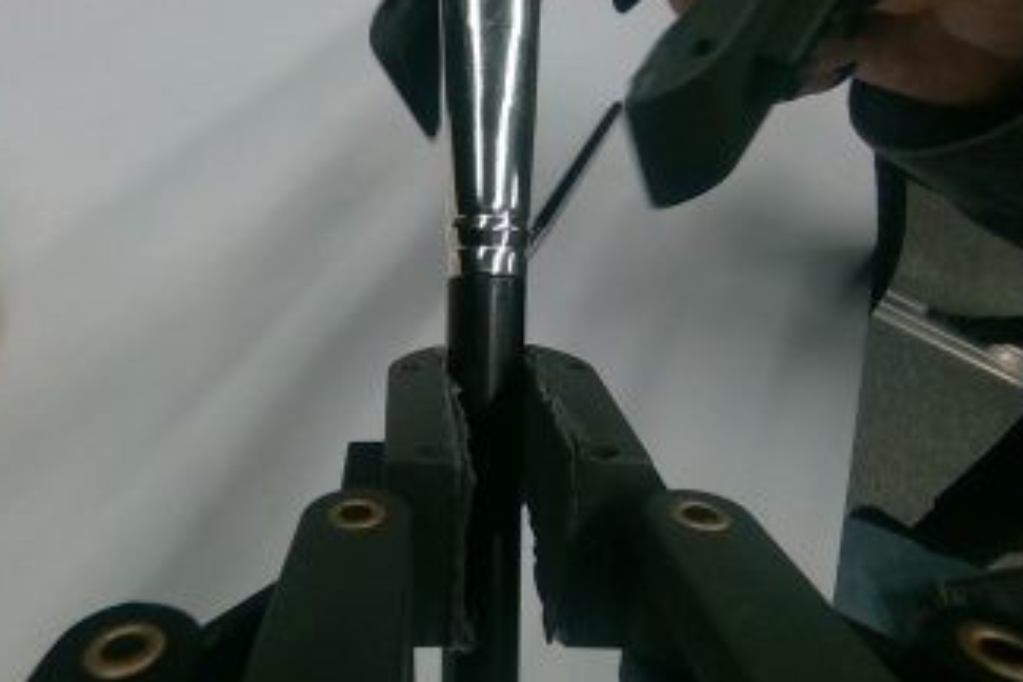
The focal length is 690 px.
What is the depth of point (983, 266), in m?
1.429
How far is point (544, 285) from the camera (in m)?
0.279
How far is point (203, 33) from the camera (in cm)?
33.5
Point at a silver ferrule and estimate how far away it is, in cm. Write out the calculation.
Position in the image: (487, 45)
Edges: (449, 129), (532, 129)
Apparent size = 532 - 449 = 83 px
True size: about 1.1 cm
Distance from the camera = focal length * true size / apparent size = 690 * 1.1 / 83 = 9.1 cm
